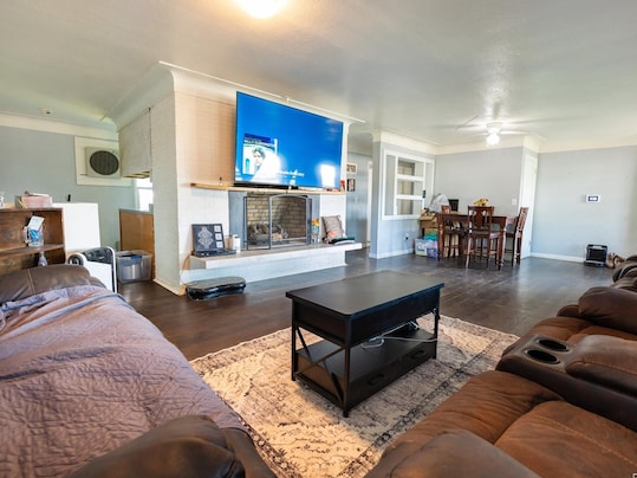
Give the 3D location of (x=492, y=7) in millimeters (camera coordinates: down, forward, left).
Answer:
(-1620, 2166, -1223)

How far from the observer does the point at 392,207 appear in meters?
6.61

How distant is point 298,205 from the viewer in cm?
487

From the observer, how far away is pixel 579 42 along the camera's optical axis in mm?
2560

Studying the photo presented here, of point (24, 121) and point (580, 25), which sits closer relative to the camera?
point (580, 25)

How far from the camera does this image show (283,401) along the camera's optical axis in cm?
183

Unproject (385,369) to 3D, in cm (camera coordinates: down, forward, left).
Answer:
(80, 192, -42)

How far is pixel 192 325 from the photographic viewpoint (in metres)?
2.89

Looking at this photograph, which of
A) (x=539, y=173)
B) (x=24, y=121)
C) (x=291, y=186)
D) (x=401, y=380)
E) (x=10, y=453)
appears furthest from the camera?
(x=539, y=173)

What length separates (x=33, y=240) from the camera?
8.51 ft

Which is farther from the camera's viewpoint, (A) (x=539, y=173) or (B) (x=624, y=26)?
(A) (x=539, y=173)

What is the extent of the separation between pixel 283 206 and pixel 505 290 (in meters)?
3.26

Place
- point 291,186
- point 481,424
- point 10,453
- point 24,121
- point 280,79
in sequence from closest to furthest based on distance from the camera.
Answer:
point 10,453 < point 481,424 < point 280,79 < point 291,186 < point 24,121

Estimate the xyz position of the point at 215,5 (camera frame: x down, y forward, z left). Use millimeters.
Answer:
(-1647, 2261, 720)

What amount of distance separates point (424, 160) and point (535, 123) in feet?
7.96

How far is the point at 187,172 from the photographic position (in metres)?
3.79

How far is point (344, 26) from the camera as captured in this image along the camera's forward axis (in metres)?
2.47

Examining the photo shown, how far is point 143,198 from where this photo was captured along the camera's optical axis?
259 inches

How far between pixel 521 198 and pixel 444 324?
4730 millimetres

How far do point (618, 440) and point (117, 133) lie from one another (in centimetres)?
729

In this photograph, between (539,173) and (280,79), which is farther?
(539,173)

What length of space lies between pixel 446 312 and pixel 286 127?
3016 mm

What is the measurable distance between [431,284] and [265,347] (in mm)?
1341
